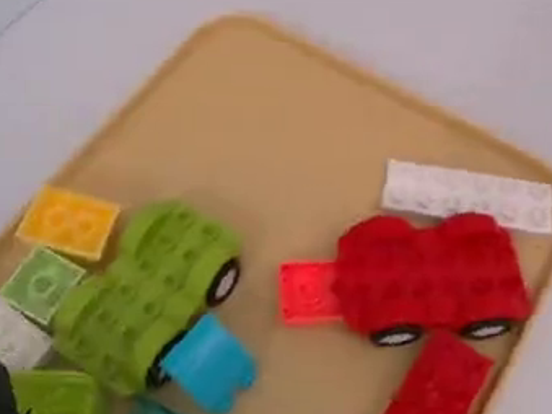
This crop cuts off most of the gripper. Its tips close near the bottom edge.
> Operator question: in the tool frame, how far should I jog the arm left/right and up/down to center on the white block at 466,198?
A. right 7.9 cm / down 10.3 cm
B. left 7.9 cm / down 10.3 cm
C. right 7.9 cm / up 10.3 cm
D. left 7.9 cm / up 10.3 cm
A.
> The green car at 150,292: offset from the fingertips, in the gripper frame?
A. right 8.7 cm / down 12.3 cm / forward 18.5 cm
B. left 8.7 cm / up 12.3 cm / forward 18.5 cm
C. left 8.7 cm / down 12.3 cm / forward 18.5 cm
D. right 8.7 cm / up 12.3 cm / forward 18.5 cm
C.
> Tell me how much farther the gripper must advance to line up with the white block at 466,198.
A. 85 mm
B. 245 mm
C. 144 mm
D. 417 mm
B.
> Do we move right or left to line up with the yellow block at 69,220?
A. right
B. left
B.
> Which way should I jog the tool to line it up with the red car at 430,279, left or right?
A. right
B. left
A.
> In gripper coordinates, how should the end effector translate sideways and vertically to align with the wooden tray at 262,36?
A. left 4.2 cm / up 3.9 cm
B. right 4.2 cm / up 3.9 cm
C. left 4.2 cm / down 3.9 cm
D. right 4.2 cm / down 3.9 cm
C.
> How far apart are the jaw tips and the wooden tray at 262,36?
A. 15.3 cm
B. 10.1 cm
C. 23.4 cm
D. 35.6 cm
D.
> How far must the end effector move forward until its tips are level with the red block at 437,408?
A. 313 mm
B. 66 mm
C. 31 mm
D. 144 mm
D.
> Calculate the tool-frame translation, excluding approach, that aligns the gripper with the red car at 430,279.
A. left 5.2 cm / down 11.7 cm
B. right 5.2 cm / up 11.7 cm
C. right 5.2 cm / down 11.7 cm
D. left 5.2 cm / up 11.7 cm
C.
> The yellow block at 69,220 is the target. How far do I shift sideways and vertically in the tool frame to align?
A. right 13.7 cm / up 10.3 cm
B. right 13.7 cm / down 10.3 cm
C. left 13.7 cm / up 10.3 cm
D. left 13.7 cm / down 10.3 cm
D.
